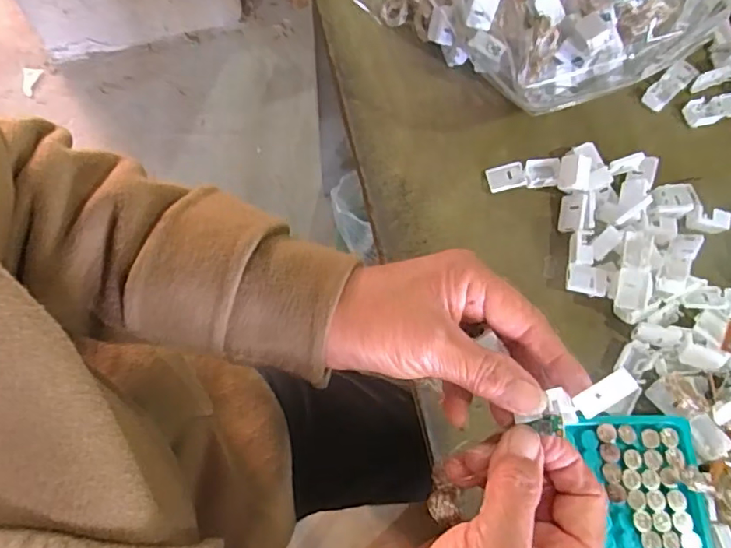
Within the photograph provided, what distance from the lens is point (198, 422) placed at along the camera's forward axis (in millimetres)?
378

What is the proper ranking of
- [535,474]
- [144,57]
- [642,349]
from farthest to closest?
[144,57], [642,349], [535,474]

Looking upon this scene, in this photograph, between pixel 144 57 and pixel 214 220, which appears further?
pixel 144 57

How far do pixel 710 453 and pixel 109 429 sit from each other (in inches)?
13.55

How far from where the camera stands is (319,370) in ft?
0.91

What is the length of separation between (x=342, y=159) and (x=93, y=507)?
87.8 centimetres

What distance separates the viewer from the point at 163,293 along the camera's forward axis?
26.4cm

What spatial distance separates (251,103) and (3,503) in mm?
1169

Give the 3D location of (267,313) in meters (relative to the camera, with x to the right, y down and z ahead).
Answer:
(-0.047, 0.019, 0.262)

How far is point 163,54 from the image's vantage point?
1254 mm

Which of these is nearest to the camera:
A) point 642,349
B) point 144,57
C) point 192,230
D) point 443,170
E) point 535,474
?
point 535,474

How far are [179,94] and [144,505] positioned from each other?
3.863ft

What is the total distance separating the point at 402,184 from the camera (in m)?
0.40

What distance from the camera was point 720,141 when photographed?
1.400 feet

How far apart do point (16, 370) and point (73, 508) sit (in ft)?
0.20

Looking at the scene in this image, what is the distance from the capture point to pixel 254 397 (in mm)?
475

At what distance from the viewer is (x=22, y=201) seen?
0.27 meters

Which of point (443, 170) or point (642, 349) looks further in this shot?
point (443, 170)

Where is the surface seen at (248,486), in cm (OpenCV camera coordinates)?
(-8.6, 15.8, 40.5)

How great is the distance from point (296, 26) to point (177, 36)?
0.28 m

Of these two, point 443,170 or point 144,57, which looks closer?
point 443,170

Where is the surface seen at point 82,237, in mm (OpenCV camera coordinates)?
(-141, -18, 273)

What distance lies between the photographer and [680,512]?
0.32 m
